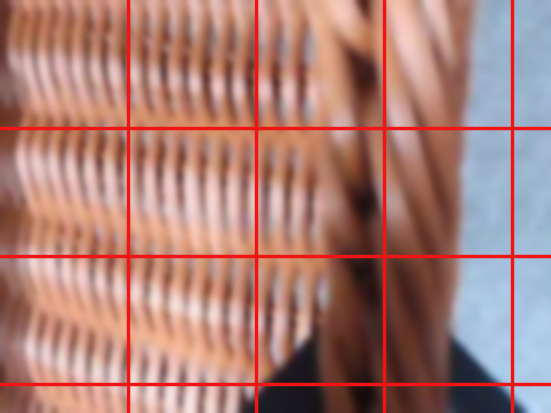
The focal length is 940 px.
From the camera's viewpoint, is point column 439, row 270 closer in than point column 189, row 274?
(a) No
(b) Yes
b
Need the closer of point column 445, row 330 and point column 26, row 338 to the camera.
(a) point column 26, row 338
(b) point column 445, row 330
b
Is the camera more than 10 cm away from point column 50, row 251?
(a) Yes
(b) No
a
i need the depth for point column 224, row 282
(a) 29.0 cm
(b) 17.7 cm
b
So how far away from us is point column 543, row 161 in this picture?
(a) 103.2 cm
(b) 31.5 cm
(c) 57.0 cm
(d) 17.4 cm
b
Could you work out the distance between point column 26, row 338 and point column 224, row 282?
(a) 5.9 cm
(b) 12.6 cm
a
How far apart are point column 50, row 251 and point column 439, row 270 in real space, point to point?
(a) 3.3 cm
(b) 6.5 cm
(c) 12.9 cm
c
